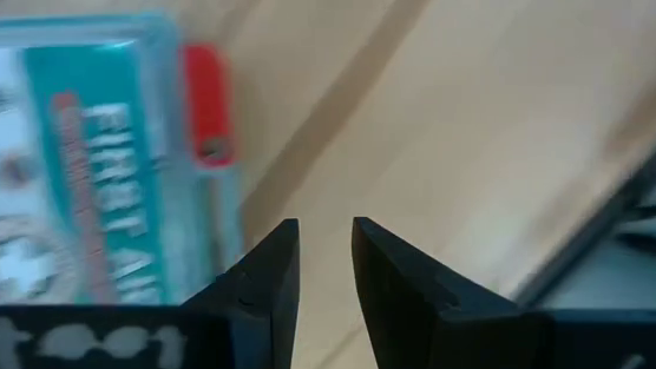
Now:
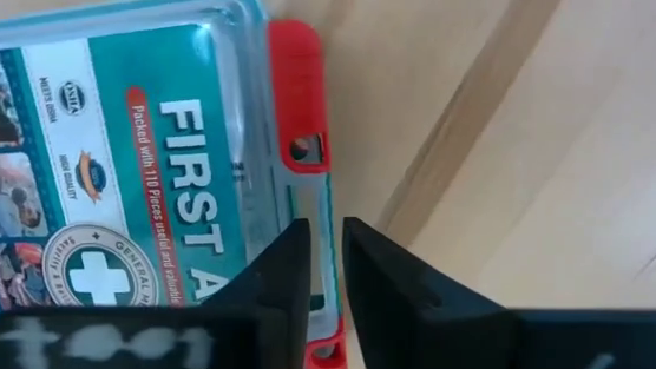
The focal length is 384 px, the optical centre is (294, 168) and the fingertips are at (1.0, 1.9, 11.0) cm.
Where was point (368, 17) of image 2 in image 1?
[251, 42]
